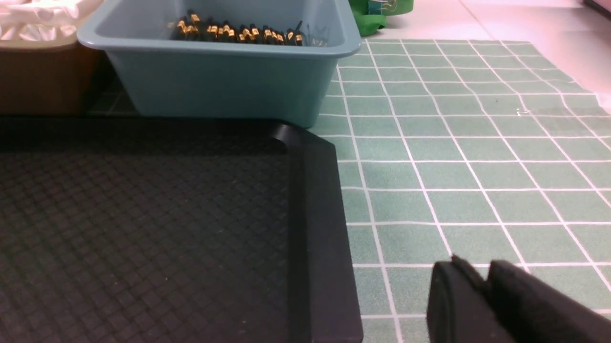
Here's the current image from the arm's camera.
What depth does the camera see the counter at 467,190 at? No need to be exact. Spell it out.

Three hundred fifty-one millimetres

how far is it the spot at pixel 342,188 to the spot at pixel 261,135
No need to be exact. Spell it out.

Ninety-nine millimetres

